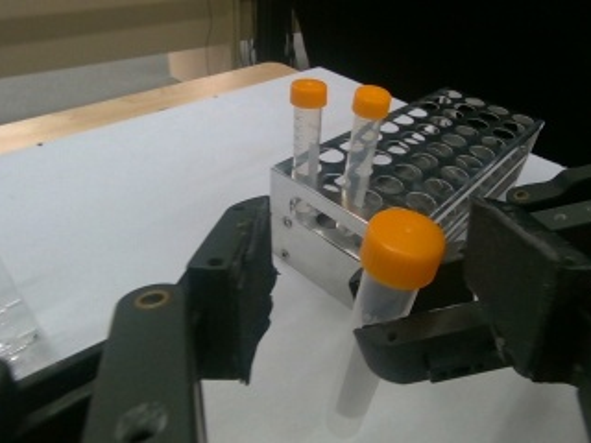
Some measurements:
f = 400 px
I want the one farther from the camera, pixel (x=32, y=157) or pixel (x=56, y=384). Return JSON. -> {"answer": "pixel (x=32, y=157)"}
Quick check: how far is pixel (x=56, y=384) from pixel (x=139, y=23)? Measure in meters. Return JSON. -> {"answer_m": 1.702}
What's the range from the camera to pixel (x=457, y=76)? Measure in meters. Return JSON. -> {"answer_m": 1.043}
